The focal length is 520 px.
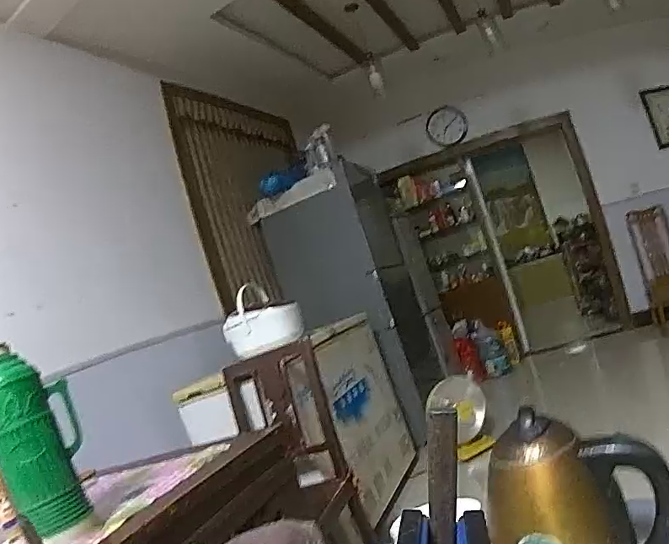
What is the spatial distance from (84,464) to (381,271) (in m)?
2.035

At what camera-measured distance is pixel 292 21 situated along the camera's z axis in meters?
3.067

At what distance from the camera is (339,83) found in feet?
13.944

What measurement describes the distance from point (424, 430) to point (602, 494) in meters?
2.638

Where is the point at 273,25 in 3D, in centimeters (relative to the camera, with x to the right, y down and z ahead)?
(-44.5, -157.9, 304.0)

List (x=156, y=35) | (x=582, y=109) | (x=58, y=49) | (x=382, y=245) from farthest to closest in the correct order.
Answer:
1. (x=582, y=109)
2. (x=382, y=245)
3. (x=156, y=35)
4. (x=58, y=49)

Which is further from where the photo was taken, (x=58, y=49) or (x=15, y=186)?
(x=58, y=49)

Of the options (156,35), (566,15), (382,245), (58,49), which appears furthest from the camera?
(566,15)

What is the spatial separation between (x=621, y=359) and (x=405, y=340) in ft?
5.354

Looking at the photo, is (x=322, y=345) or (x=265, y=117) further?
(x=265, y=117)

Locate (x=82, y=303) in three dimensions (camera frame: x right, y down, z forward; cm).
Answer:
(-103.4, 7.4, 194.9)

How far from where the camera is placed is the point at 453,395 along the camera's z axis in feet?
8.580

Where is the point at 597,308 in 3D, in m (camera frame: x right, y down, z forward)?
(2.509, 0.277, 4.523)

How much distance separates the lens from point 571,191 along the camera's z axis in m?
4.561

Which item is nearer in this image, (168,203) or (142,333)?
(142,333)

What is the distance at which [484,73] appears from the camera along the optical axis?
4432mm

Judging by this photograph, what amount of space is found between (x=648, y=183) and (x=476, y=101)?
1.713 metres

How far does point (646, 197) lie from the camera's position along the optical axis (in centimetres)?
394.1

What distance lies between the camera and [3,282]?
1635 millimetres

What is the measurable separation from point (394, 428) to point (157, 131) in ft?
6.966

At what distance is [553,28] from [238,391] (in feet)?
12.901

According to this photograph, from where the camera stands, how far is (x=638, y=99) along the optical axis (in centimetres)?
392.4

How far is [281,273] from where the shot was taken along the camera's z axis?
330.2 cm
